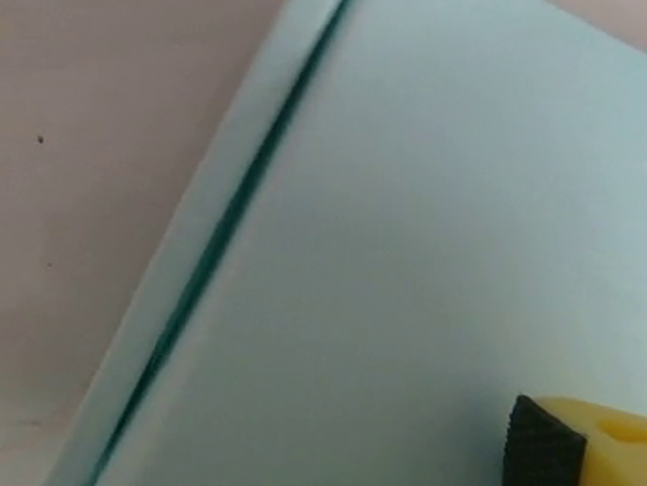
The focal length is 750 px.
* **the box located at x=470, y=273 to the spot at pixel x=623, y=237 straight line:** 0.9 inches
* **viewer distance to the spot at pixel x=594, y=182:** 4.4 inches
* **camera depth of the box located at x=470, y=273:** 4.3 inches
